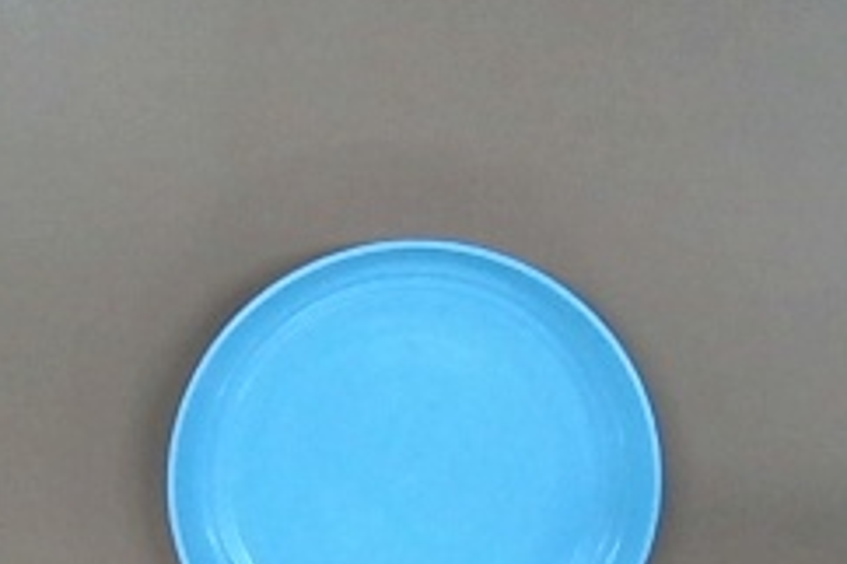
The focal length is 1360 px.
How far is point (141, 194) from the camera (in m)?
0.543
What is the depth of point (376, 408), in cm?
55.5
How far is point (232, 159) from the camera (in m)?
0.540
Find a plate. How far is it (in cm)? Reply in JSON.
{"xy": [411, 453], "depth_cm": 55.9}
